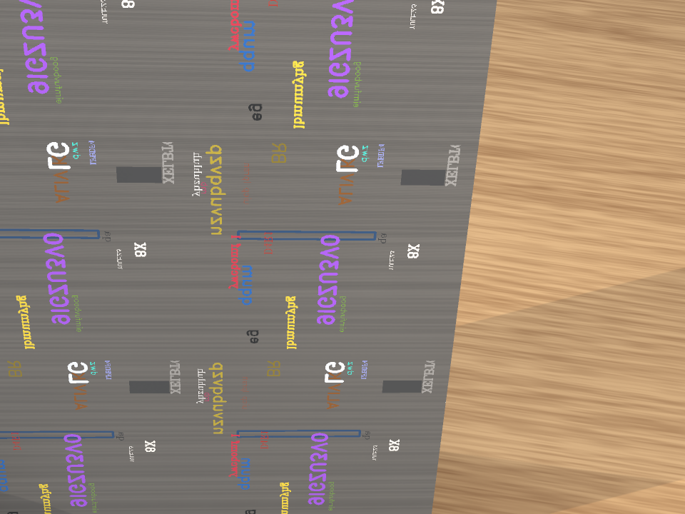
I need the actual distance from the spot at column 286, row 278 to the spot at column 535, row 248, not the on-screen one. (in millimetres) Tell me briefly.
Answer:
Close to 280 millimeters.
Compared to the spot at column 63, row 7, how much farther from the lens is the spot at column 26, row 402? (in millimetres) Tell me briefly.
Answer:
Close to 93 millimeters.
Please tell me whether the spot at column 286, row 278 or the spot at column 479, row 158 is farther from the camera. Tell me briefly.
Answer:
The spot at column 479, row 158 sits farther back.
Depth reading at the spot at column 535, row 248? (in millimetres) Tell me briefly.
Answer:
Approximately 717 millimeters.
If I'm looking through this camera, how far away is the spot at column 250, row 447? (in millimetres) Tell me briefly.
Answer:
512 millimeters, roughly.
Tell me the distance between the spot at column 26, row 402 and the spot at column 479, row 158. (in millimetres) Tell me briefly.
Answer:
They're about 366 millimeters apart.
